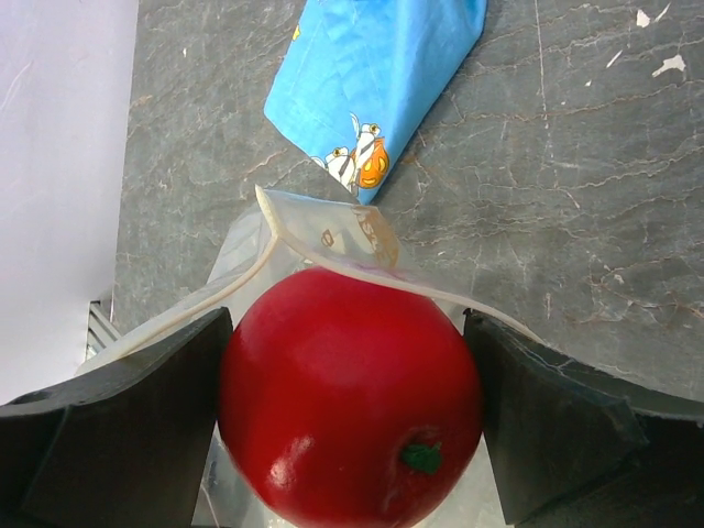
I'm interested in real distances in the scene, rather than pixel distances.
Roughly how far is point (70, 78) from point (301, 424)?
681 millimetres

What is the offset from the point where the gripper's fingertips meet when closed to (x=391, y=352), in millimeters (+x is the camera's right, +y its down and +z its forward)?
(11, 4, -49)

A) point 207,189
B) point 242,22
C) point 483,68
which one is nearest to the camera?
point 483,68

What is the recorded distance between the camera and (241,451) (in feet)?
0.34

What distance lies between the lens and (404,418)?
97 millimetres

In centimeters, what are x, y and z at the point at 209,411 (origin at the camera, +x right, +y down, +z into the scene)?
(-4.2, 4.3, 12.6)

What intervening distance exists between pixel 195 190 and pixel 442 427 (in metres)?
0.41

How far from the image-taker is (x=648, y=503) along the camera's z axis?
0.06 m

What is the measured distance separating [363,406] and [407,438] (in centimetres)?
1.3

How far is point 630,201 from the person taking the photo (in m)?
0.19

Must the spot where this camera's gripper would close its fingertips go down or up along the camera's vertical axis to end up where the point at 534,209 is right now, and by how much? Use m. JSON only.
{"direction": "up", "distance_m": 0.045}

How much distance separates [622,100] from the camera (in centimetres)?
18.9

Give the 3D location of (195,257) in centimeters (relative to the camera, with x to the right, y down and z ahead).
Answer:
(-16.5, -0.8, 45.2)

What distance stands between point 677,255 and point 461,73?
144 mm

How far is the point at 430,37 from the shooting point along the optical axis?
0.21 m

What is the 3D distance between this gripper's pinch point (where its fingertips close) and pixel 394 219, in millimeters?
137

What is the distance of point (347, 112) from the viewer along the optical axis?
0.976ft

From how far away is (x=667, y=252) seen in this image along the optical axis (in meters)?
0.18

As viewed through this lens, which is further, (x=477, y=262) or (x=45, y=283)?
(x=45, y=283)

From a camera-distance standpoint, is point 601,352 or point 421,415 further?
point 601,352

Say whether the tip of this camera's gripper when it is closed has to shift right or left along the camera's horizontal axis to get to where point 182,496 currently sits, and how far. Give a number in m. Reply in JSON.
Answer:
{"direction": "left", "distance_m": 0.041}

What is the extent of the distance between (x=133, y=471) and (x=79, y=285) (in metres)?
0.69

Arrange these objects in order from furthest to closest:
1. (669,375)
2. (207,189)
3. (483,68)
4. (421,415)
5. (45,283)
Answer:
(45,283)
(207,189)
(483,68)
(669,375)
(421,415)

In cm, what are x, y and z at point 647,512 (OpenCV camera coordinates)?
(4.3, 3.6, 6.2)

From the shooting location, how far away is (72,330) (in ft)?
2.21

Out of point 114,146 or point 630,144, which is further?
point 114,146

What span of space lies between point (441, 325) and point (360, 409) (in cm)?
3.4
